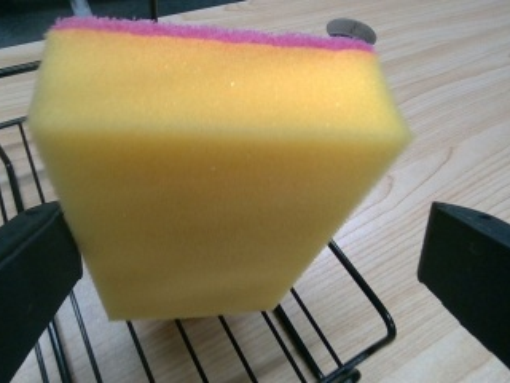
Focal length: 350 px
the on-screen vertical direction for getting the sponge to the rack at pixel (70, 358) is down
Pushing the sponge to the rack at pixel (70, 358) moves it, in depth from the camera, farther
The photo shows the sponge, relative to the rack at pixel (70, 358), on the right.
